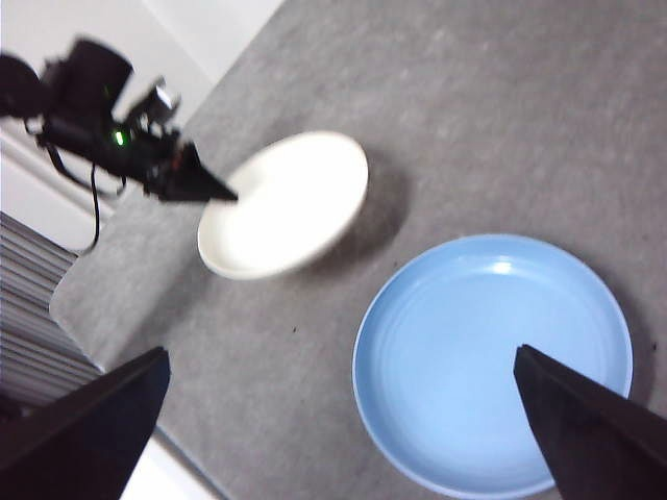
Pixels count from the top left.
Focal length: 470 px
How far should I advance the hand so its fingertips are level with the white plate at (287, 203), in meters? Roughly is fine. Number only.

0.41

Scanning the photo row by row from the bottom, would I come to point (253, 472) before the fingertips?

yes

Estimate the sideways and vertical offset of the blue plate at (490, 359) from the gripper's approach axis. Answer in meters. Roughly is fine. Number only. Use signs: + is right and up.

(0.11, -0.14)

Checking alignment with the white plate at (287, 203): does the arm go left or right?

left

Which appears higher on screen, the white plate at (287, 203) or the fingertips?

the white plate at (287, 203)

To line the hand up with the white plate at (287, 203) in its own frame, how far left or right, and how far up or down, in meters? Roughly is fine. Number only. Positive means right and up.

(-0.06, -0.07)

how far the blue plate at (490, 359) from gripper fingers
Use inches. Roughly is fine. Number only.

10

